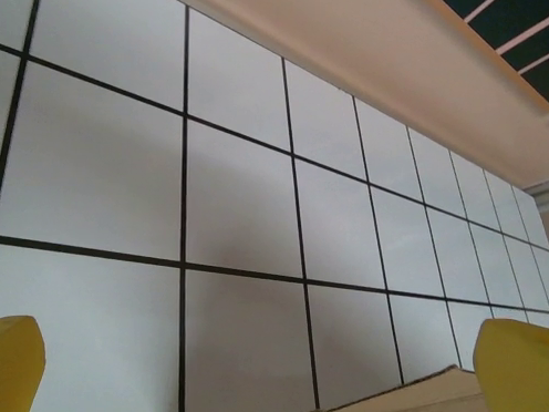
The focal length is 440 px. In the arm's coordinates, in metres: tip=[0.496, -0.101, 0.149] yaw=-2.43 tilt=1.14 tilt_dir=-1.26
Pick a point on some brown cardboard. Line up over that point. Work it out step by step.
Brown cardboard: at (439, 409)
Spot straight below the gripper: (45, 384)
Gap right in the picture ≈ 0.111 m
Gap up in the picture ≈ -0.009 m
Picture right, in the arm's axes = (cos(yaw), sin(yaw)) = (cos(-2.43), sin(-2.43)) = (-0.757, -0.653)
Picture up, in the arm's axes = (-sin(yaw), cos(yaw)) = (0.653, -0.757)
Move = gap right × picture right + gap up × picture up = 0.111 × (-0.757, -0.653) + (-0.009) × (0.653, -0.757) = (-0.090, -0.066) m
Goal = tip + move = (0.496, -0.101) + (-0.090, -0.066) = (0.406, -0.167) m
Distance to move = √((-0.090)² + (-0.066)²) = 0.112 m
Already lined up (within 0.02 m)? 0.112 ≥ 0.02, so no
